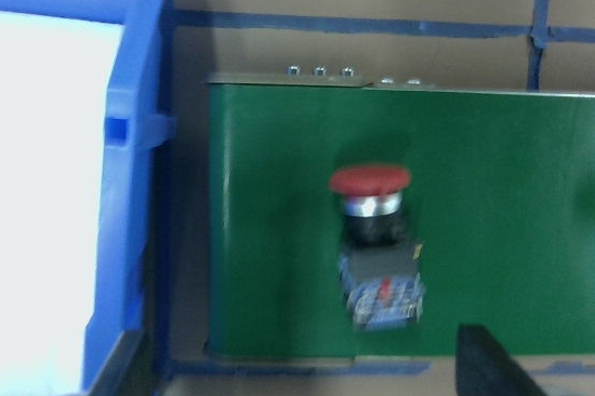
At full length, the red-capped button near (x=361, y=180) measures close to 4 cm.
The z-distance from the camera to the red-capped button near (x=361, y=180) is 25 cm.
